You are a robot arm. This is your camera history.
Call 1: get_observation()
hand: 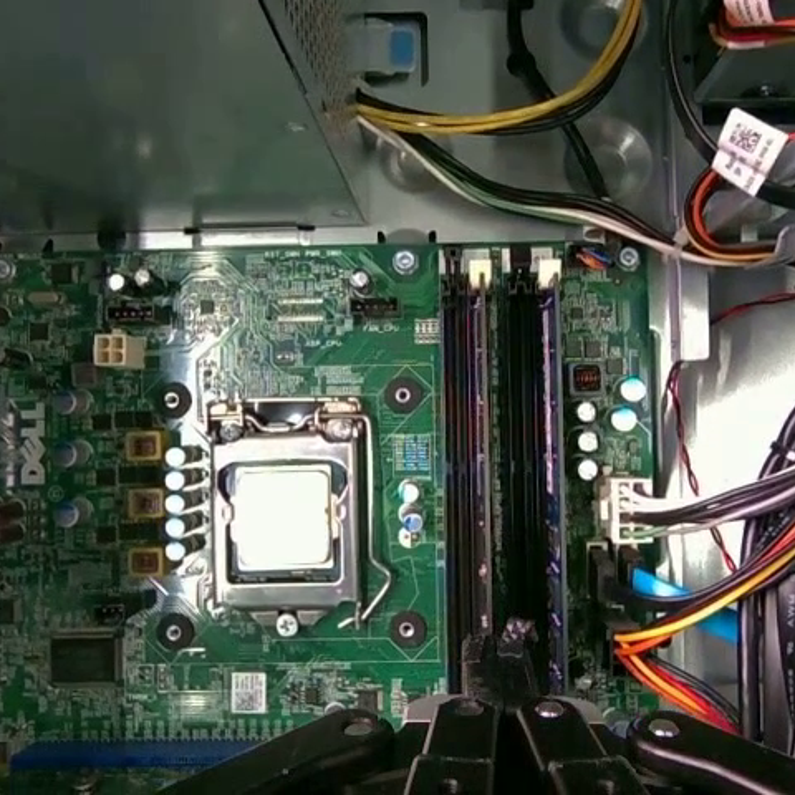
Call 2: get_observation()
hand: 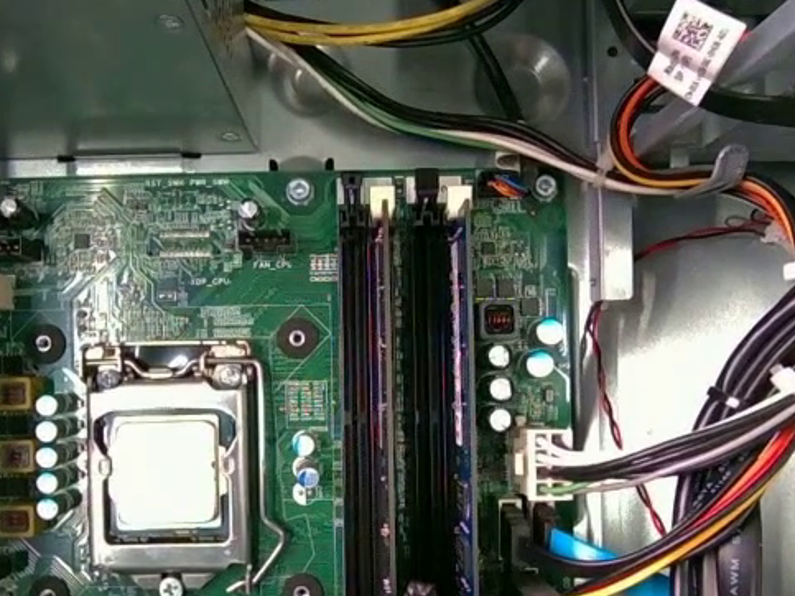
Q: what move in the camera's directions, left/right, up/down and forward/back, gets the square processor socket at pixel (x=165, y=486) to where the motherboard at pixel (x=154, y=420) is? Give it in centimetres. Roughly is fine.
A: 0cm left, 2cm up, 0cm forward
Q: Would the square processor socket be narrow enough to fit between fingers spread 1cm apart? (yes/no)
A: no
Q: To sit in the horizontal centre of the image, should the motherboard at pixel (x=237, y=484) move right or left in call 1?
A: right
